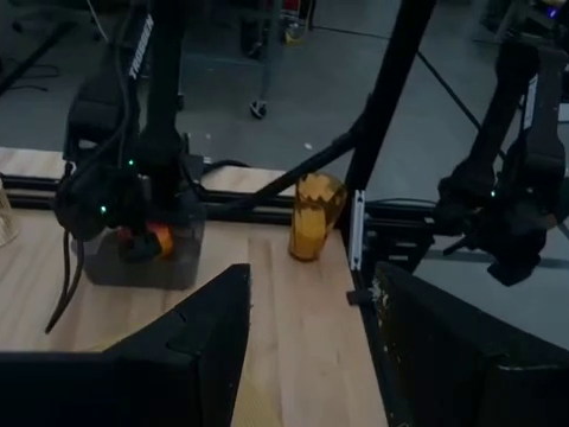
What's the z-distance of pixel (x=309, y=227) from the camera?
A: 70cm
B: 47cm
A
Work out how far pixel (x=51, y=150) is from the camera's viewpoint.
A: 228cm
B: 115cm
A
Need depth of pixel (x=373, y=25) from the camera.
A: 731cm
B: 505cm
B
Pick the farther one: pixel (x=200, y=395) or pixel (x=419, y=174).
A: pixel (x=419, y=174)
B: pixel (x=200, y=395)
A
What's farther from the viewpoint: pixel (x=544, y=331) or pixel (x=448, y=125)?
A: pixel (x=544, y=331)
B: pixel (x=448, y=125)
B
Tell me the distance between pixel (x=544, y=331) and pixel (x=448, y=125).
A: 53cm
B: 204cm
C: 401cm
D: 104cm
B
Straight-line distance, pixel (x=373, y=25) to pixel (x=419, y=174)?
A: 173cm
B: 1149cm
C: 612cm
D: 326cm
D
